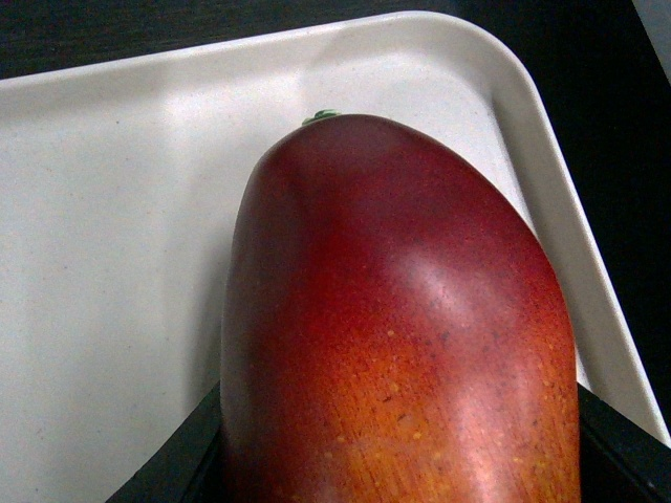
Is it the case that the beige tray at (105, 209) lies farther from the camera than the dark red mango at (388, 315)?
yes
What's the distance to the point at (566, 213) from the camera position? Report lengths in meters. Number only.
0.105
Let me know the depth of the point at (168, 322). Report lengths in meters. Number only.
0.111
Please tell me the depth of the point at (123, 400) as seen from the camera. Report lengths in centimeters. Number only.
10.6
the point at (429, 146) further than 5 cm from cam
yes
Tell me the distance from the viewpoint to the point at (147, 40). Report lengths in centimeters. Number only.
11.9
